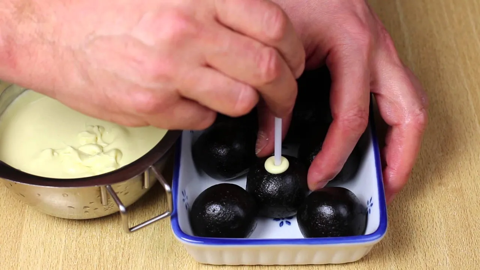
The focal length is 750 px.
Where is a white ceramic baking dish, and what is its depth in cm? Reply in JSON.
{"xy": [278, 230], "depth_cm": 44.9}
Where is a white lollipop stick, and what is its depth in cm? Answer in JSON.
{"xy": [278, 141], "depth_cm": 43.3}
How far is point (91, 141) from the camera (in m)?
0.457
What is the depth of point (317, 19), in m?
0.442
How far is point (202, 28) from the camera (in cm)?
35.1
